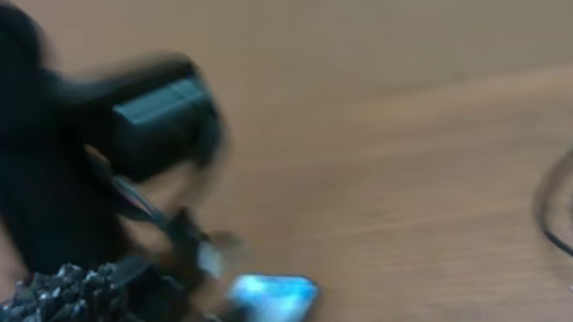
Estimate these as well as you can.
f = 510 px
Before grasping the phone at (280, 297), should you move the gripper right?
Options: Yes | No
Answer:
No
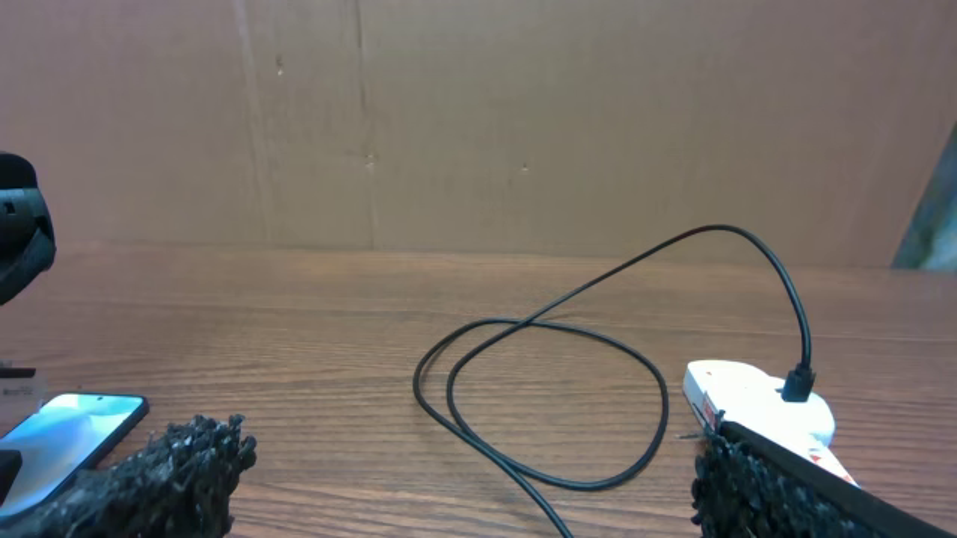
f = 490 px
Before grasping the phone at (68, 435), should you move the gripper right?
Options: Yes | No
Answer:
No
